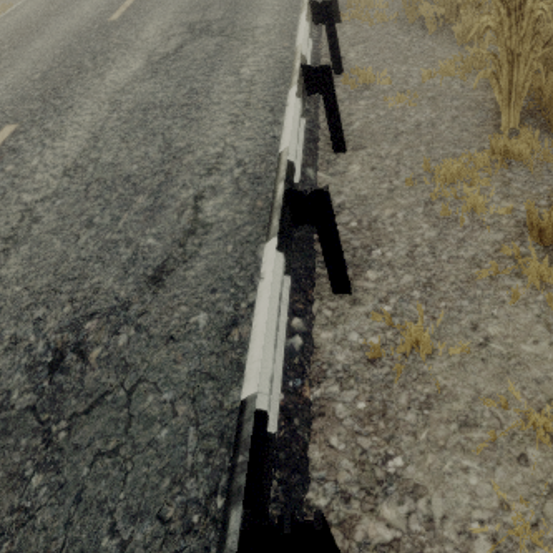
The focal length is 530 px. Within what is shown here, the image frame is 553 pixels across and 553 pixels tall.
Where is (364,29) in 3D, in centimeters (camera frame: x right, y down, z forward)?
(137, -377, 785)

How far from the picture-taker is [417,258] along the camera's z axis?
3959 mm

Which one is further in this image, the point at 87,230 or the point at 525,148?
the point at 87,230

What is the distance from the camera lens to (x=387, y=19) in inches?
311

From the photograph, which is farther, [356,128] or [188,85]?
[188,85]

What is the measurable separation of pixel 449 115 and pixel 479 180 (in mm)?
1382

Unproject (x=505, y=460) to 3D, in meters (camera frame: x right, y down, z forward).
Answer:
(1.22, 0.97, 2.68)

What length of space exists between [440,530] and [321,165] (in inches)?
140

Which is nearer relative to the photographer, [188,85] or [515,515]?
[515,515]

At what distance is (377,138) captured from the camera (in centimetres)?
540

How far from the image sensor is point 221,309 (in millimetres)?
3836

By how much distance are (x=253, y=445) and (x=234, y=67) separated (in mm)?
6164

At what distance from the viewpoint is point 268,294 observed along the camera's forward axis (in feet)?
8.54

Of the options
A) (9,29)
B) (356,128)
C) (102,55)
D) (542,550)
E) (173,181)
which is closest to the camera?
(542,550)

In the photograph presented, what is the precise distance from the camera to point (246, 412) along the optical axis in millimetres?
2156

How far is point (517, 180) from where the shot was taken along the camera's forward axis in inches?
171

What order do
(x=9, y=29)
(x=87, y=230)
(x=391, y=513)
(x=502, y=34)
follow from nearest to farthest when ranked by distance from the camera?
(x=391, y=513), (x=502, y=34), (x=87, y=230), (x=9, y=29)

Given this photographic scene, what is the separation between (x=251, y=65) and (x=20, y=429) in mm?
5410

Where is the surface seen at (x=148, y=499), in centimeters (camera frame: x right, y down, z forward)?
(-64, 115, 291)

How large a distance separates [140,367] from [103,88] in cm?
519

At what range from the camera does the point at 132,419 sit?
3306 mm

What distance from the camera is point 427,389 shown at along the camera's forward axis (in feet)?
10.2

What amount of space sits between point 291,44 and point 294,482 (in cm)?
645
